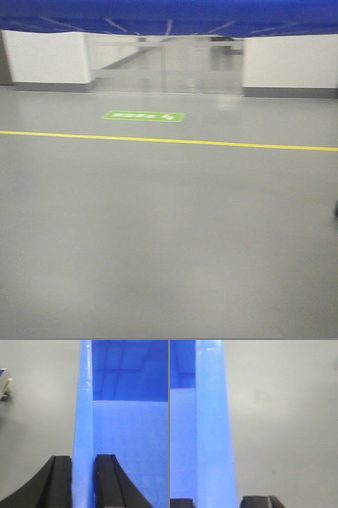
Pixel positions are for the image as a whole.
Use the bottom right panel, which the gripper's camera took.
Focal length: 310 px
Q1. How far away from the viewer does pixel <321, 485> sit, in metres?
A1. 1.340

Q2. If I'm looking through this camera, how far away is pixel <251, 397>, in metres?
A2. 1.592

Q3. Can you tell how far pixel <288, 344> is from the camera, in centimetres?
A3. 185.1

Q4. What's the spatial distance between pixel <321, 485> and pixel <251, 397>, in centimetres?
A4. 54.5

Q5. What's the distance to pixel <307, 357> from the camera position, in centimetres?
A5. 178.7

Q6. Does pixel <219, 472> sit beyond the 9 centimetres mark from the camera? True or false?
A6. True

